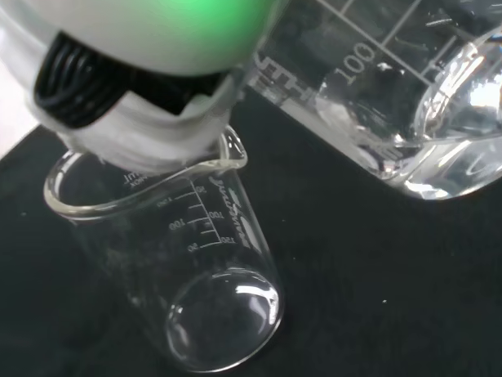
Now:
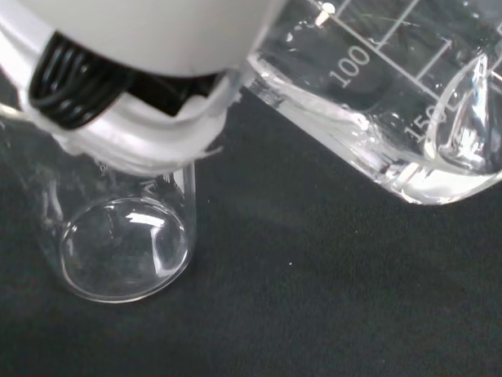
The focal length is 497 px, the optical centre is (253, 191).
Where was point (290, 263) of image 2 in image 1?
[383, 301]
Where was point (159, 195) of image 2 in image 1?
[244, 262]
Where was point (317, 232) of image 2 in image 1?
[408, 265]
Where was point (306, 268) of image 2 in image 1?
[402, 304]
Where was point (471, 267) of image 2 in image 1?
out of view
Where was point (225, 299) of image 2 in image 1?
[323, 350]
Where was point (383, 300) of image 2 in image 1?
[493, 321]
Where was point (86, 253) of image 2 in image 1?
[190, 330]
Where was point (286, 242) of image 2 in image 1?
[377, 282]
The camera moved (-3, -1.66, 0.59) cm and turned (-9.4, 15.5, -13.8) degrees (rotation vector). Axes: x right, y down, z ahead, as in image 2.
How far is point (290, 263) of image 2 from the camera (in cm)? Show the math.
Match in image 1: (383, 301)
Lens distortion: small
Corrected for the turn = (383, 301) rotated by (9.4, -15.5, 13.8) degrees = (227, 227)
Shift in x = 227 - 290 = -63 px
Pixels from centre = 227 - 253 = -26 px
Depth = (focal length * move right - pixels from centre * move ahead) / shift = (497 * (-3) - (-26) * 0.59) / (-63) = (-1491 - (-15.34)) / (-63) = -1475.66 / (-63) = 23.4 cm
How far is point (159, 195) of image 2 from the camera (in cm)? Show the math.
Match in image 1: (244, 262)
Lens distortion: small
Corrected for the turn = (244, 262) rotated by (9.4, -15.5, 13.8) degrees = (100, 161)
Shift in x = 100 - 159 = -59 px
Pixels from centre = 100 - 253 = -153 px
Depth = (focal length * move right - pixels from centre * move ahead) / shift = (497 * (-3) - (-153) * 0.59) / (-59) = (-1491 - (-90.27)) / (-59) = -1400.73 / (-59) = 23.7 cm
